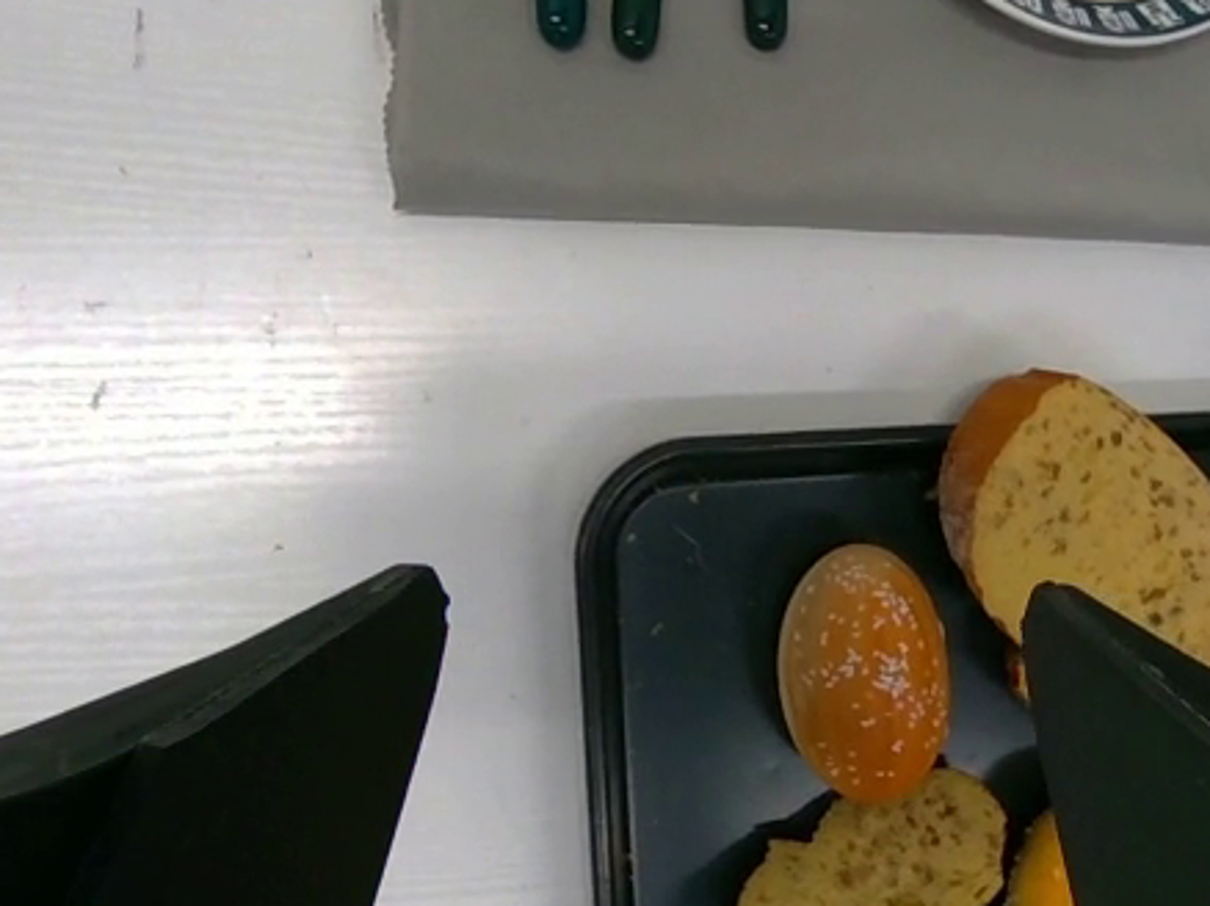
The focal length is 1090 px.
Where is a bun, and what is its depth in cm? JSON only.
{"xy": [860, 669], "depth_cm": 33.3}
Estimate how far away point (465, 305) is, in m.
0.34
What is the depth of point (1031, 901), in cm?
37.5
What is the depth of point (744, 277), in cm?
36.0
